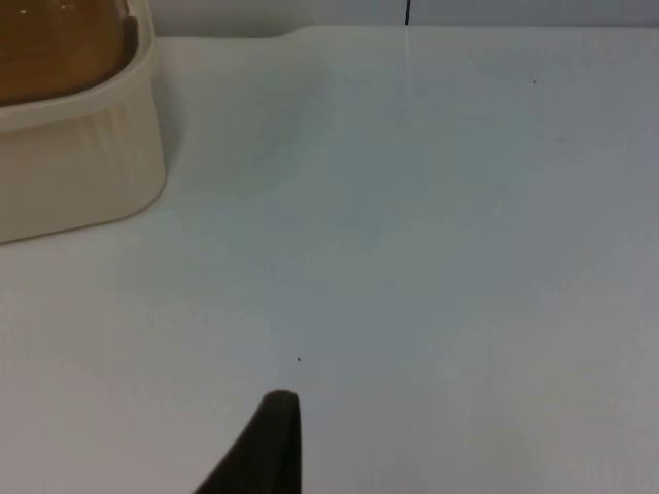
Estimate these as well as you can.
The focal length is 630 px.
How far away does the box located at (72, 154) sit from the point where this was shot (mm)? It's 457 millimeters away.
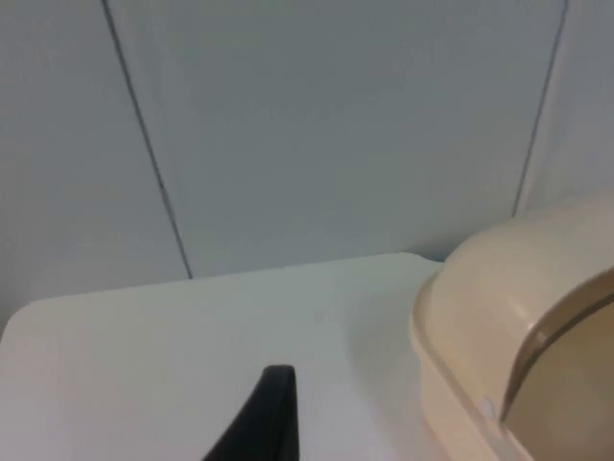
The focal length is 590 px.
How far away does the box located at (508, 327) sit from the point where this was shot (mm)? It's 386 millimeters away.
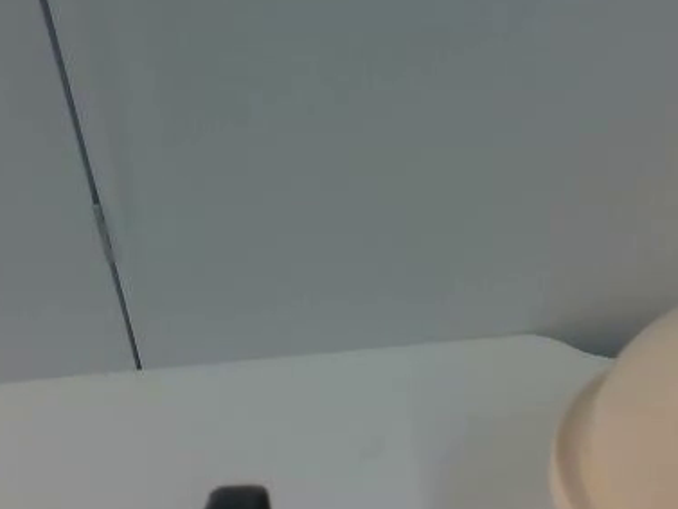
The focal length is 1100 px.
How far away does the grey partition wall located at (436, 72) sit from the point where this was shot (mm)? It's 606 millimeters away.
